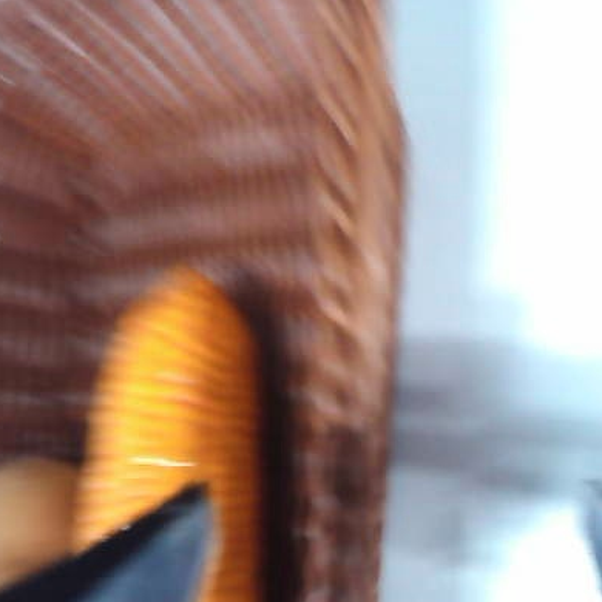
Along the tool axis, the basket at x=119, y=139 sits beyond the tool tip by 6.9 inches.
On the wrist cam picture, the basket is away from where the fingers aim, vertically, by 2.2 inches up.
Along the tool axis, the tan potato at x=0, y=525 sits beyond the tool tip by 2.6 inches.
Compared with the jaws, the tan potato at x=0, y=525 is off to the left.
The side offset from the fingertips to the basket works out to 4.2 inches left.
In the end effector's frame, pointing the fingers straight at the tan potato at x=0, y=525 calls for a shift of 4.5 inches left and 1.7 inches down.
